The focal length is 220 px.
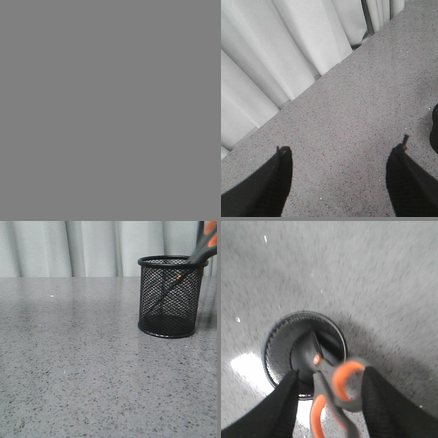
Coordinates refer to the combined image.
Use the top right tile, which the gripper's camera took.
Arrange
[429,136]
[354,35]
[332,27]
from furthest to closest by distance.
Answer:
[354,35] → [332,27] → [429,136]

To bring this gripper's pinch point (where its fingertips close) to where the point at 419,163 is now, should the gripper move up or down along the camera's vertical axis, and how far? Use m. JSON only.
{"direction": "down", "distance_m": 0.082}

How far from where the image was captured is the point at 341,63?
2.139ft

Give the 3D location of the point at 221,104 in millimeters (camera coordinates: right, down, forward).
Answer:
(-221, -9, 471)

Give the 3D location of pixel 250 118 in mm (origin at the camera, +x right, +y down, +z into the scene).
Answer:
(-185, 23, 537)

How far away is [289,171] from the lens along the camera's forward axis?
10.8 centimetres

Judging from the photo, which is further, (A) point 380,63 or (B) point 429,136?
(A) point 380,63

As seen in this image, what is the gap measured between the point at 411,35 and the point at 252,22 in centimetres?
45.9

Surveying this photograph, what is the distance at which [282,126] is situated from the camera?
574 millimetres

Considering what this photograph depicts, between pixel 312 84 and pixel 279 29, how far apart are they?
19.4 centimetres

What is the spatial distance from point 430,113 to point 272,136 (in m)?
0.380

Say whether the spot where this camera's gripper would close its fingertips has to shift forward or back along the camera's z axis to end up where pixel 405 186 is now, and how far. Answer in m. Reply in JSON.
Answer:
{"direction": "back", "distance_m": 0.029}

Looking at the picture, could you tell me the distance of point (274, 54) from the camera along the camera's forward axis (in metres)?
0.481

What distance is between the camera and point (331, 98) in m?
0.589

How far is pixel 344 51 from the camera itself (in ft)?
2.094

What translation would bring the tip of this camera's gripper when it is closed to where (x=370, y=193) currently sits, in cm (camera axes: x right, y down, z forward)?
(7.4, 13.6, 31.9)

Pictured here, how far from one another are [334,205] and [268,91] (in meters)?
0.305

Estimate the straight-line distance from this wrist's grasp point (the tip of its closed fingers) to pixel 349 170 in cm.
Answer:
37.0

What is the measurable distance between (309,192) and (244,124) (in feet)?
0.735

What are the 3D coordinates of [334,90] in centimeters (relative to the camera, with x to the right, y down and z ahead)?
(1.4, -5.0, 60.2)

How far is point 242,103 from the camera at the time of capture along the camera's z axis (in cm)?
49.4

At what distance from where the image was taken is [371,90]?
22.57 inches

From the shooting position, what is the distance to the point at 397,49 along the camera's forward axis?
2.077ft

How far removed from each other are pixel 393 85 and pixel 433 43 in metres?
0.183

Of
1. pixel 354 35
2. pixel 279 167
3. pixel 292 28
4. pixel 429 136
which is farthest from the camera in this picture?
pixel 354 35

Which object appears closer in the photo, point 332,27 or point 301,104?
point 332,27
